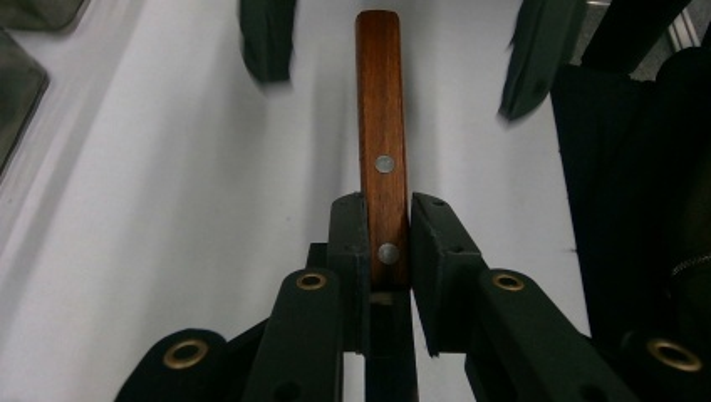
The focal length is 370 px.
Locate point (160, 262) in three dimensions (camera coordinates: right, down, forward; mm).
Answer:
(-85, 27, 158)

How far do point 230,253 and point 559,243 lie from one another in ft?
0.483

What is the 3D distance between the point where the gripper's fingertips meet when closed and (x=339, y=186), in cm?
6.3

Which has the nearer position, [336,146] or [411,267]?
[411,267]

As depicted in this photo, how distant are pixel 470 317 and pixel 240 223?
11.8 centimetres

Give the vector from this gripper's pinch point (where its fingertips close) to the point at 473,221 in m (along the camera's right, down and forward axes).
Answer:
(0.045, 0.002, 0.054)

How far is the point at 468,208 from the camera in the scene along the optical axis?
170 mm

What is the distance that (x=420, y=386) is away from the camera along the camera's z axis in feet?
0.470

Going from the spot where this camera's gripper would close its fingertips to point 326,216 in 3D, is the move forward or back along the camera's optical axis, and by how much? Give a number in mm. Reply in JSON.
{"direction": "forward", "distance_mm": 54}

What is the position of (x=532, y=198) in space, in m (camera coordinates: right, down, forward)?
(0.084, -0.001, 0.172)

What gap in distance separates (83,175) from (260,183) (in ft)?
0.278

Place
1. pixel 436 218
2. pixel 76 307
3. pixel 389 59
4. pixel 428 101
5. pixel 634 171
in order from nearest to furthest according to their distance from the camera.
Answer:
pixel 436 218
pixel 389 59
pixel 76 307
pixel 428 101
pixel 634 171

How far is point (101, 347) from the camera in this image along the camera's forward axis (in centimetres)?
14.5

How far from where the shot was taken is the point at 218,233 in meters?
0.163

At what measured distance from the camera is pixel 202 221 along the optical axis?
165mm

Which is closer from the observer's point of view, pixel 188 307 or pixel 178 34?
pixel 188 307

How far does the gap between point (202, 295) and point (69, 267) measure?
6.0 cm

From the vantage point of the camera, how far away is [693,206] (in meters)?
0.208

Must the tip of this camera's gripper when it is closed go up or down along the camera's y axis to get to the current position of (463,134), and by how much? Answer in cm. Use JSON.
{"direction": "up", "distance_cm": 4.1}

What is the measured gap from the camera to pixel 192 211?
0.545 feet

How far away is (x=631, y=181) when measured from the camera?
243mm

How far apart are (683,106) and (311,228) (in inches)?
10.60

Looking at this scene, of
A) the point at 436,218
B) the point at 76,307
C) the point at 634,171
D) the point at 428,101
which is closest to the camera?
the point at 436,218

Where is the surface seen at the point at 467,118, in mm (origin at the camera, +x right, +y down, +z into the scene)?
(57, -43, 187)

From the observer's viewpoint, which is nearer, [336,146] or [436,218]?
[436,218]

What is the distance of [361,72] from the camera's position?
11.1 cm

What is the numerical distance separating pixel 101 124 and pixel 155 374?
17.5cm
